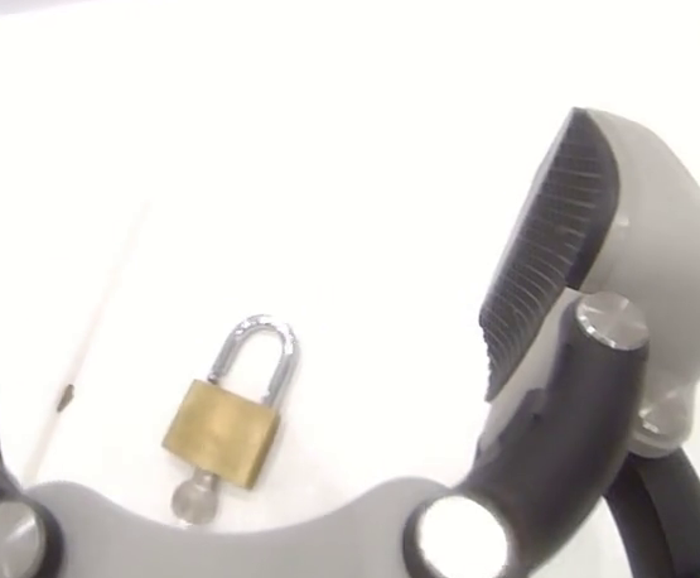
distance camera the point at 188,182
36.4 centimeters
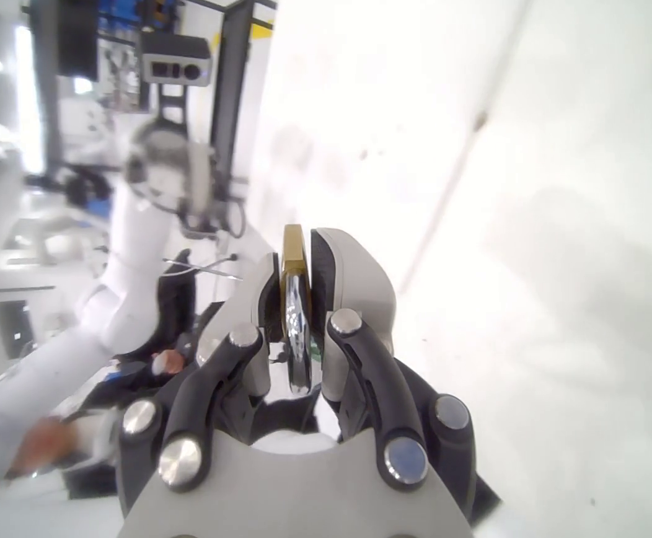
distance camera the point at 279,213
50.3 centimeters
